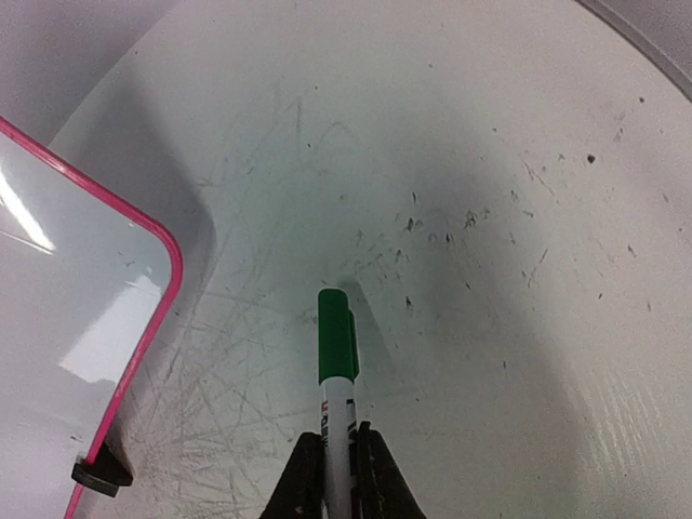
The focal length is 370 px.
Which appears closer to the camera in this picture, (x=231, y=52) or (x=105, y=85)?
(x=231, y=52)

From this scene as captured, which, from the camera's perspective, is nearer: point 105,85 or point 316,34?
point 316,34

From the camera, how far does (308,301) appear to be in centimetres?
17.0

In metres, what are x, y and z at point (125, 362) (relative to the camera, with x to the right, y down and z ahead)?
(-0.112, 0.053, 0.170)

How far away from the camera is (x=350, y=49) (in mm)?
201

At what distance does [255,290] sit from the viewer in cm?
18.4

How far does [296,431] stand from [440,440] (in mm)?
65

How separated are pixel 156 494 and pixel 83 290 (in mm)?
133

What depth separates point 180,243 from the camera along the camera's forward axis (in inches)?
8.46

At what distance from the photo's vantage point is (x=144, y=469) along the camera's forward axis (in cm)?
18.9

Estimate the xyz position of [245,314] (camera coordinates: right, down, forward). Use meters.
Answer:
(-0.047, 0.026, 0.183)

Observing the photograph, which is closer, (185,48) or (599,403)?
(599,403)

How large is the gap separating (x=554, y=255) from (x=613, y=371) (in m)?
0.052

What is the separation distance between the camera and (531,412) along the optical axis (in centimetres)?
12.1

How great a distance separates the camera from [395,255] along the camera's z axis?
0.159 m

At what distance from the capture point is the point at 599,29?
140 millimetres

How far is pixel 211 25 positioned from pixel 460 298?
31.5 cm
